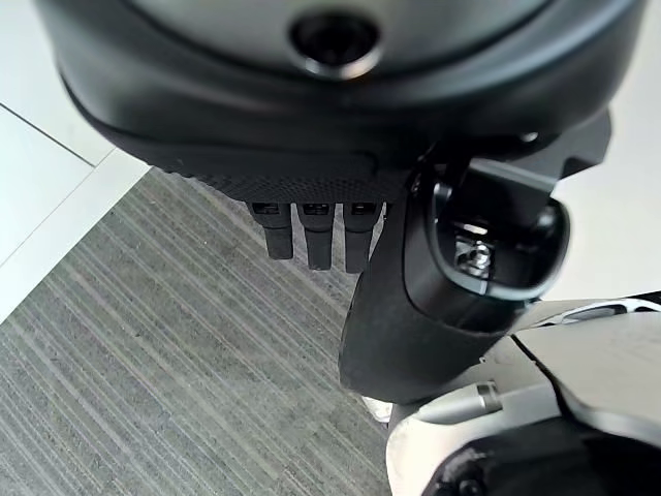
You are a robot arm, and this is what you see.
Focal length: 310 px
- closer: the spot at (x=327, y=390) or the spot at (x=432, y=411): The spot at (x=432, y=411)
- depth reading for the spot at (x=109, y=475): 50.7cm
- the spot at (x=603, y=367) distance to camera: 8.8cm
